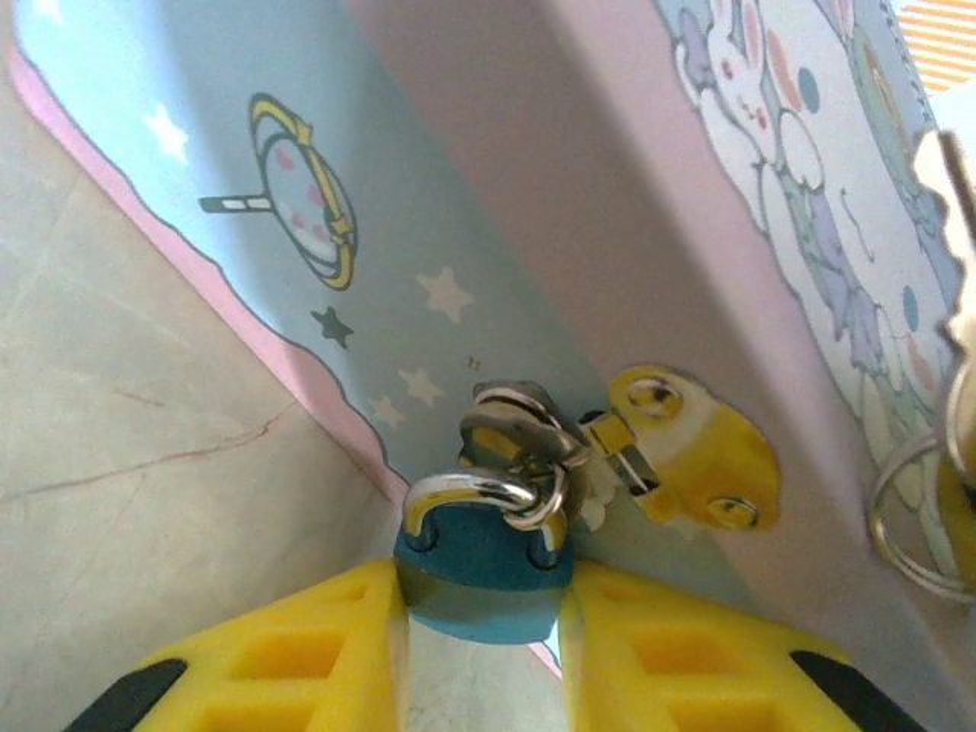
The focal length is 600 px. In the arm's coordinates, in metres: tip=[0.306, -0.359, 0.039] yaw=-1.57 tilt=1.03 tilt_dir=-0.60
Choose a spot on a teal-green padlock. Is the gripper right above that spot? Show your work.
Teal-green padlock: at (485, 577)
Spot straight below the gripper: (484, 594)
Gap right in the image ≈ -0.012 m
Gap up in the image ≈ 0.003 m
Image right, in the arm's axes = (cos(yaw), sin(yaw)) = (cos(-1.57), sin(-1.57)) = (0.001, -1.000)
Image up, in the arm's axes = (-sin(yaw), cos(yaw)) = (1.000, 0.001)
Move = gap right * image right + gap up * image up = -0.012 * (0.001, -1.000) + 0.003 * (1.000, 0.001) = (0.003, 0.012) m
Target = tip + move = (0.306, -0.359) + (0.003, 0.012) = (0.309, -0.347) m
Length of the move = sqrt(0.003^2 + 0.012^2) = 0.012 m
Lined up (within 0.02 m)? 0.012 < 0.02, so yes
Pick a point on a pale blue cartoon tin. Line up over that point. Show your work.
Pale blue cartoon tin: at (382, 185)
Spot straight below the gripper: (484, 594)
Gap right in the image ≈ -0.041 m
Gap up in the image ≈ 0.040 m
Image right, in the arm's axes = (cos(yaw), sin(yaw)) = (cos(-1.57), sin(-1.57)) = (0.001, -1.000)
Image up, in the arm's axes = (-sin(yaw), cos(yaw)) = (1.000, 0.001)
Move = gap right * image right + gap up * image up = -0.041 * (0.001, -1.000) + 0.040 * (1.000, 0.001) = (0.040, 0.041) m
Target = tip + move = (0.306, -0.359) + (0.040, 0.041) = (0.346, -0.318) m
Length of the move = sqrt(0.040^2 + 0.041^2) = 0.057 m
Lined up before the move (within 0.02 m)? 0.057 >= 0.02, so no
